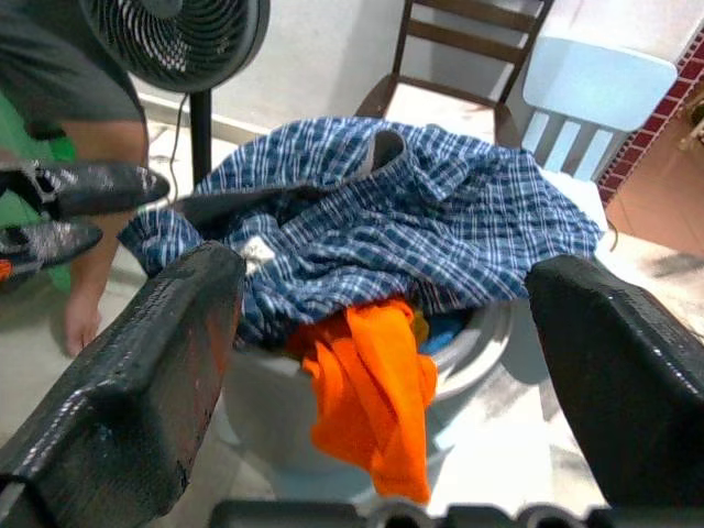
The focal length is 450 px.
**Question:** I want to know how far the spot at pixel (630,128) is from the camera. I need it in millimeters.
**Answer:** 1231

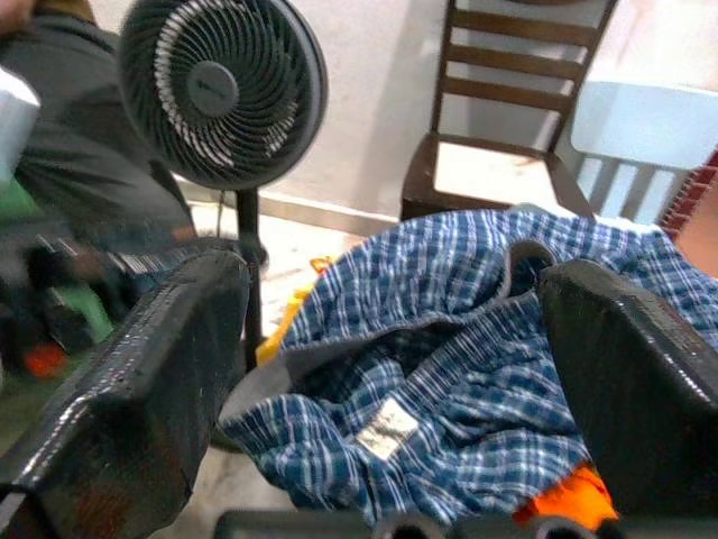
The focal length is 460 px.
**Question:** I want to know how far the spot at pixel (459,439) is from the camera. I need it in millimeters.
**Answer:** 314

